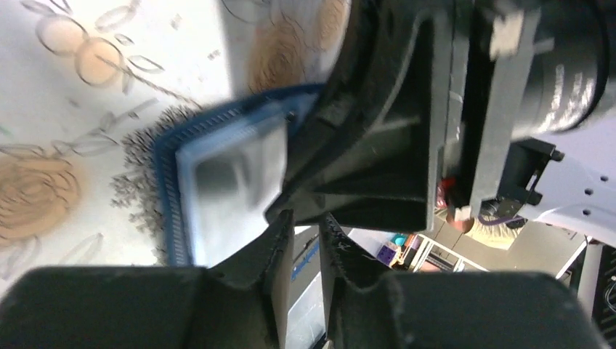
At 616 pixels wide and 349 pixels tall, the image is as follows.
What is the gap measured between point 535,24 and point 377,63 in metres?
0.042

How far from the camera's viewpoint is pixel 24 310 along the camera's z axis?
0.031 m

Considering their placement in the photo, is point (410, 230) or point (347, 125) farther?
point (410, 230)

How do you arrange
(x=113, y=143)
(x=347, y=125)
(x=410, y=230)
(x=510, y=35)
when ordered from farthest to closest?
(x=410, y=230) > (x=347, y=125) > (x=113, y=143) > (x=510, y=35)

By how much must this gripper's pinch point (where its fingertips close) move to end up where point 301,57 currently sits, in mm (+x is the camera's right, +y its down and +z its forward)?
(-2, -80, 9)

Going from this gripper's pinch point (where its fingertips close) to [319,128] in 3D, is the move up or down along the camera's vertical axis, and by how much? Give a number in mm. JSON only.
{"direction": "up", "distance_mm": 42}

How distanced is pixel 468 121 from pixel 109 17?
0.116 metres

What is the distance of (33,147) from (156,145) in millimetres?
35

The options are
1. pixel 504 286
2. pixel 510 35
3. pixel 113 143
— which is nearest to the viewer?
pixel 504 286

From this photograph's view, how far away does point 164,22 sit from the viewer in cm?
9.4

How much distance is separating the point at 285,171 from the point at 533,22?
119 mm

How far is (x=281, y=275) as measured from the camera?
0.094 metres

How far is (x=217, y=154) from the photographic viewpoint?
12.4 centimetres

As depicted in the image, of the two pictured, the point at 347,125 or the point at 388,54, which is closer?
the point at 388,54

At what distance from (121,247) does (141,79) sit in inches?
2.53

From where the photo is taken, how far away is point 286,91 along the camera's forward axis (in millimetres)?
156

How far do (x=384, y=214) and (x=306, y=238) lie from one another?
0.139 meters

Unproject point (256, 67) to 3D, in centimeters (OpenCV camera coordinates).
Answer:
(-2.3, -4.7, 13.4)

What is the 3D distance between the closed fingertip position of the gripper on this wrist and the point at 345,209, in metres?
0.021

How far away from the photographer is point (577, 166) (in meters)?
0.287

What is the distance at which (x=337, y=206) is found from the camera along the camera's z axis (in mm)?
154

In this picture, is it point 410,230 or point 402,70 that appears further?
point 410,230

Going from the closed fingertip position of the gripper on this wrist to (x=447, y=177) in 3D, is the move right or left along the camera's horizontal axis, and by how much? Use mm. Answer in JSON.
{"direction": "right", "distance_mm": 62}

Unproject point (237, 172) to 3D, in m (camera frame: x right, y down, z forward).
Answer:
(-0.032, -0.002, 0.137)

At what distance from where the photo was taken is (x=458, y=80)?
3.58 inches

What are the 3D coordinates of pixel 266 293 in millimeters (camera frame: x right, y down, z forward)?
(-9, 25, 67)

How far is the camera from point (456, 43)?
0.084 metres
